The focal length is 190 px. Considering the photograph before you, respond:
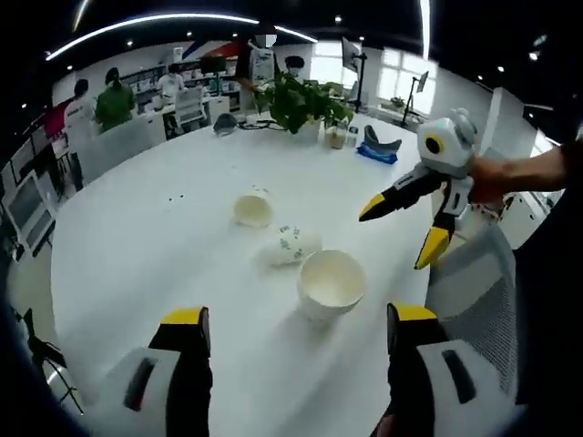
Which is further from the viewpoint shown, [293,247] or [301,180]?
[301,180]

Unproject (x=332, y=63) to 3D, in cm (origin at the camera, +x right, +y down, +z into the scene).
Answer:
(105.3, -435.7, 407.9)

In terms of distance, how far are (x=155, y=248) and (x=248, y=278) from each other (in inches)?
8.26

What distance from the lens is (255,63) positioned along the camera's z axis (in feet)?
3.747

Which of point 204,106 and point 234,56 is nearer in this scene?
point 204,106

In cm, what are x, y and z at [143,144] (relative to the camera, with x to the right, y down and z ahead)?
(-77.2, -37.0, 69.5)

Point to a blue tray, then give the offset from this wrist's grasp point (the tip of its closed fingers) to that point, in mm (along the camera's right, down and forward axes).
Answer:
(377, 154), offset (333, -305, 574)

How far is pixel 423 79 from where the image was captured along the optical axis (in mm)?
1781

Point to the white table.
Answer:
[127, 246]

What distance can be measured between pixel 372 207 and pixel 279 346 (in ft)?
0.755

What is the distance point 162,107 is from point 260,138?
105.63 inches

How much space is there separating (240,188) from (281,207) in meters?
0.130

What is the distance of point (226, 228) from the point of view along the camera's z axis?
37.2 cm

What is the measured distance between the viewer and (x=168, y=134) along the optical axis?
223.8 cm

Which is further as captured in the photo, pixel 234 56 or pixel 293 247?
pixel 234 56

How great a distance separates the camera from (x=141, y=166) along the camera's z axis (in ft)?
1.908

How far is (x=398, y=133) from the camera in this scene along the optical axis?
1262mm

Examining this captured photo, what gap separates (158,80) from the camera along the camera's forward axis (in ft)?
7.340

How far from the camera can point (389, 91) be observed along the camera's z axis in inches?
161.48
